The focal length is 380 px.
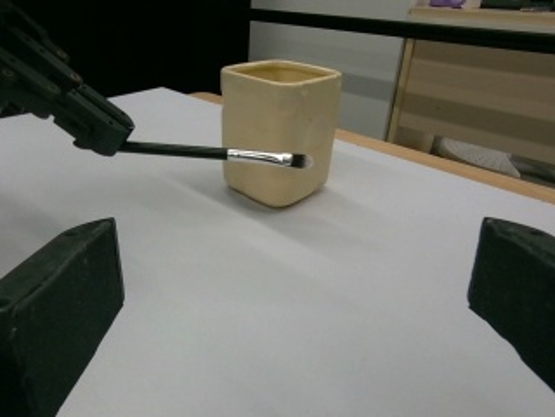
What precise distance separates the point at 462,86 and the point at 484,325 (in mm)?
1294

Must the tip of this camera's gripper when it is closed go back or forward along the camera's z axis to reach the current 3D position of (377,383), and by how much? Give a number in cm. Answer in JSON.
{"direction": "forward", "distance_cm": 7.7}

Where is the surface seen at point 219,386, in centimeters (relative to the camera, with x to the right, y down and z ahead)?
(-2.8, 8.7, 18.3)

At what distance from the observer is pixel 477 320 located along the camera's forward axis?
23.2cm

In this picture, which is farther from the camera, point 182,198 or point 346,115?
point 346,115

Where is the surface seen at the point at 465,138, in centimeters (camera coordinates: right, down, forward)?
(67.3, -25.2, 137.1)

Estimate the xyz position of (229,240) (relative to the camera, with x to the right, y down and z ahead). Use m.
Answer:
(-0.037, 0.025, 0.289)

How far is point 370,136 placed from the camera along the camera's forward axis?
1.563 metres

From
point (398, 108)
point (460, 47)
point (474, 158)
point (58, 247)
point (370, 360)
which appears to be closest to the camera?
point (58, 247)

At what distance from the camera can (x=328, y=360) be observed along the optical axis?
20.0 centimetres

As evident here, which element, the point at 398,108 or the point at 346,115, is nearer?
the point at 398,108

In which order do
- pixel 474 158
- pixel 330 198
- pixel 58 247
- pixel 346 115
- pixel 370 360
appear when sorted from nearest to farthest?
pixel 58 247
pixel 370 360
pixel 330 198
pixel 346 115
pixel 474 158

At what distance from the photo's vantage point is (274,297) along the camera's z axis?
0.779 feet

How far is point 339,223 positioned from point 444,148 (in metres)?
1.781

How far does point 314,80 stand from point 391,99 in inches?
50.13

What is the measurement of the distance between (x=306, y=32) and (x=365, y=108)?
0.398 meters

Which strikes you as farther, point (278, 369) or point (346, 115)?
point (346, 115)

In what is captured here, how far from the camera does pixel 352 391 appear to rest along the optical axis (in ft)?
0.607

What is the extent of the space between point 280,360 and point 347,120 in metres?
1.495

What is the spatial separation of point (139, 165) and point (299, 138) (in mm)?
191

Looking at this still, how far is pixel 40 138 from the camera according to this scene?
1.477ft

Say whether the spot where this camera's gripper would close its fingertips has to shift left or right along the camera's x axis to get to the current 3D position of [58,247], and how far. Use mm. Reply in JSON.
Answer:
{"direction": "left", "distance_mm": 49}

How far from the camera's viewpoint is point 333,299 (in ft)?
0.786

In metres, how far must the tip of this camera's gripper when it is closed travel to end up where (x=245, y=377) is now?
0.111

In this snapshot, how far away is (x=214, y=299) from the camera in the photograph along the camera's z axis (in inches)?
9.18

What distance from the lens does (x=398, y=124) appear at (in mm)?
1503

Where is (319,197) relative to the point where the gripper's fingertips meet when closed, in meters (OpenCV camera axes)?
(0.035, -0.017, 0.244)
